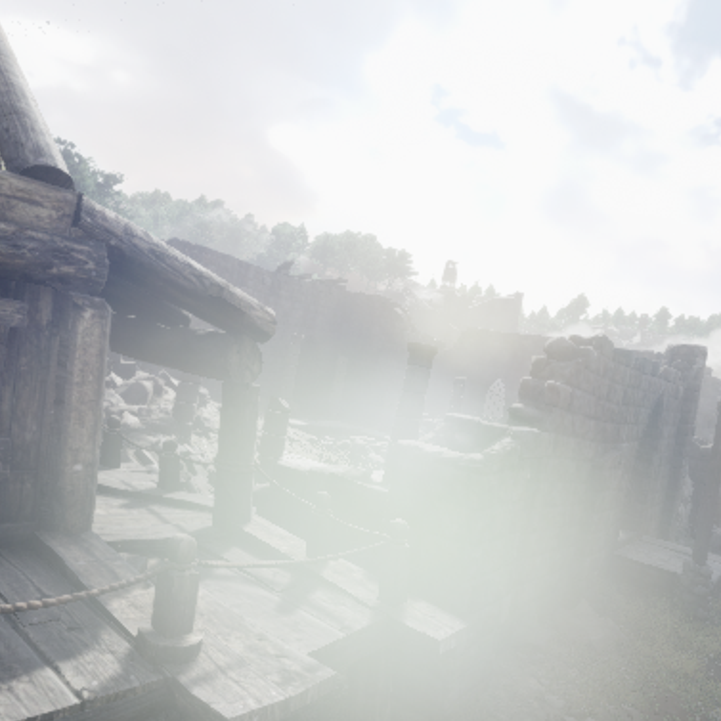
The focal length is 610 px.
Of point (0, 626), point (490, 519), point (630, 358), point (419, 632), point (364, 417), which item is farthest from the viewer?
point (364, 417)

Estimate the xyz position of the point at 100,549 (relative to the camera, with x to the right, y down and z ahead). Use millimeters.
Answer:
(-2228, 1671, 5680)

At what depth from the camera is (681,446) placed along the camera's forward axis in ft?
60.0

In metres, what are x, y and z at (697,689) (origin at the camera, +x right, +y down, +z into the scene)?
(5.24, 5.13, 8.84)

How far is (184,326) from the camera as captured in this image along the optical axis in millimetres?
8368

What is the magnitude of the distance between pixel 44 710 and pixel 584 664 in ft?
27.4

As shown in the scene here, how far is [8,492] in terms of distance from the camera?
5.59 m

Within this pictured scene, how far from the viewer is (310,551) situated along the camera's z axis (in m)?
6.73

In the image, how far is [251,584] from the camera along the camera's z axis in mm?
6148

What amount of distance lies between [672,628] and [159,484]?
9.43m

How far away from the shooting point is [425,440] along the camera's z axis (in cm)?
835

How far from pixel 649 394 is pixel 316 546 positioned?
11.0 m

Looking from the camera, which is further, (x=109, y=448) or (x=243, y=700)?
(x=109, y=448)

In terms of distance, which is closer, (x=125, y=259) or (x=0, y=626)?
(x=0, y=626)

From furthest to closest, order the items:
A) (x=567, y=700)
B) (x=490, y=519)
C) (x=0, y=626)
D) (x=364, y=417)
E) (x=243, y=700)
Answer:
(x=364, y=417) → (x=567, y=700) → (x=490, y=519) → (x=0, y=626) → (x=243, y=700)

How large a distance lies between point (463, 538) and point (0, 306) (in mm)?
5251

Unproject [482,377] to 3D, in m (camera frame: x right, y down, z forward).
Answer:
(8.33, 1.22, 40.02)

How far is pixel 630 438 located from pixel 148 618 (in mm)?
12131

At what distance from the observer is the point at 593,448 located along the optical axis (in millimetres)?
11600

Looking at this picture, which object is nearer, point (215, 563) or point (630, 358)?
point (215, 563)

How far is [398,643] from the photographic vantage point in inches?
303

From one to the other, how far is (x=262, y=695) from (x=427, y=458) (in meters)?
4.10

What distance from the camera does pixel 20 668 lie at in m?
3.93
